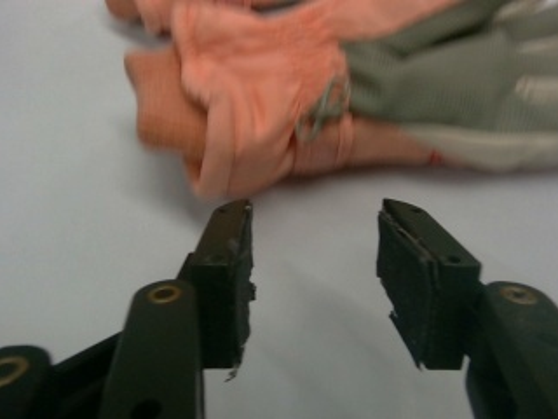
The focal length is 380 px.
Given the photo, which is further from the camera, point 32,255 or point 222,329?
point 32,255

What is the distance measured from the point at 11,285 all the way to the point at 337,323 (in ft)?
0.427

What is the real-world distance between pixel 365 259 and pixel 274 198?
0.154 feet

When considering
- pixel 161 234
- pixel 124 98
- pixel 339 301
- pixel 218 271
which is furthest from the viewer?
pixel 124 98

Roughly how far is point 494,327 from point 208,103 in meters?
0.118

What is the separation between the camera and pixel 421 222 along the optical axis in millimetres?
86

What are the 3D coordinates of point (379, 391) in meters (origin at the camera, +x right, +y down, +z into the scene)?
(0.033, 0.060, 0.123)

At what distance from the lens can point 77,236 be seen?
6.40 inches

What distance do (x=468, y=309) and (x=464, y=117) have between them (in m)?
0.105

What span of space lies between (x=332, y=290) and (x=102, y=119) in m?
0.149

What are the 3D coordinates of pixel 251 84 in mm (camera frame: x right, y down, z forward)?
(-11, -49, 149)

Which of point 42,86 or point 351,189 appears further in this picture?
point 42,86

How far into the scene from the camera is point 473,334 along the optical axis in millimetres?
70

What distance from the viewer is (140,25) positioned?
9.67 inches

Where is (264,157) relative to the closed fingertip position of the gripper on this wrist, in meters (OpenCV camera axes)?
(-0.016, -0.026, 0.033)

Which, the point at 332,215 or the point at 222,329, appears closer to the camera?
the point at 222,329

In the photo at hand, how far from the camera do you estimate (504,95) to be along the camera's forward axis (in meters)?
0.157

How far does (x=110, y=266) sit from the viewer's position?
0.506ft

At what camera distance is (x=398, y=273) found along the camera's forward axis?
8.7 cm

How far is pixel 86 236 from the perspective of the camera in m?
0.162

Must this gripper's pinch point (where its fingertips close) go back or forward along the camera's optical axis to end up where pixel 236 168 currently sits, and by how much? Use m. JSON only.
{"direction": "forward", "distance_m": 0.032}

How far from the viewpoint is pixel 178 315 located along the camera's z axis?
6.4 centimetres

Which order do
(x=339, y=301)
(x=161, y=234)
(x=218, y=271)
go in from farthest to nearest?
1. (x=161, y=234)
2. (x=339, y=301)
3. (x=218, y=271)

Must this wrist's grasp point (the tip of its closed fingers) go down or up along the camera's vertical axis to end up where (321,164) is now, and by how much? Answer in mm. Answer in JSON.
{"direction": "up", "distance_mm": 25}

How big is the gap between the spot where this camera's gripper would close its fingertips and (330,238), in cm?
4.3

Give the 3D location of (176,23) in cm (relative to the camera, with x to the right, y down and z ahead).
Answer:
(-4.6, -8.4, 17.1)

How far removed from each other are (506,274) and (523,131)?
58 millimetres
